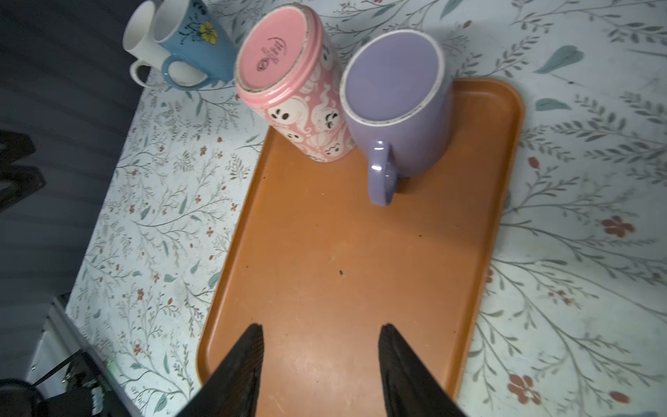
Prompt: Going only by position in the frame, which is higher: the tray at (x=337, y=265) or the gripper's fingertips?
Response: the tray at (x=337, y=265)

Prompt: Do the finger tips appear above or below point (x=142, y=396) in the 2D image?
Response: above

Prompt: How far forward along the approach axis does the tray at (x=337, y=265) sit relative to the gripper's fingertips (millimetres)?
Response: 130

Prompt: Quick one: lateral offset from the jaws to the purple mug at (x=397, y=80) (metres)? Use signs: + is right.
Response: 0.056

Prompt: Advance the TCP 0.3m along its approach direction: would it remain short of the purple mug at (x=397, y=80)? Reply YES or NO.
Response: NO

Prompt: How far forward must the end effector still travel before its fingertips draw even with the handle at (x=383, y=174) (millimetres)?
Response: 107

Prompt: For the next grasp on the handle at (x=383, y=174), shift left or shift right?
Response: right

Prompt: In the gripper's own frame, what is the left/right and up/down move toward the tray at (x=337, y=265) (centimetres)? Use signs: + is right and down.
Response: (1.8, 7.8)

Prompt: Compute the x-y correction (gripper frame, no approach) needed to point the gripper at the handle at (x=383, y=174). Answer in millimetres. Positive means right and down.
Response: (49, -25)

